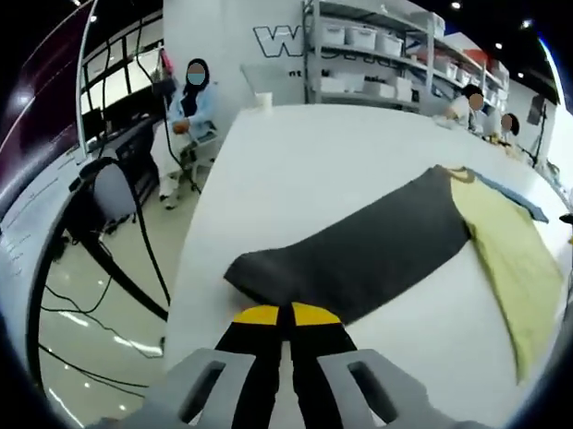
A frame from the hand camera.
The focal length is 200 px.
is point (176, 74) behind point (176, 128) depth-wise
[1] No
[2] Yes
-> 2
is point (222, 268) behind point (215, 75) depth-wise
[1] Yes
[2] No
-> 2
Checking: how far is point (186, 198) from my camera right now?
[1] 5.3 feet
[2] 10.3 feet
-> 1
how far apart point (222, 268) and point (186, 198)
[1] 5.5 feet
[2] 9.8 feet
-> 1
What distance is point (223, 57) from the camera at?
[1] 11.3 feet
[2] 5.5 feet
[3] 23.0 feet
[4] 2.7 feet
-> 2
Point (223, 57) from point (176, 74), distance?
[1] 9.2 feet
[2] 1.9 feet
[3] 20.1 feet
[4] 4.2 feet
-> 2
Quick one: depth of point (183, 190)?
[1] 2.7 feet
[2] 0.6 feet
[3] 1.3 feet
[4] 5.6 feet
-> 4
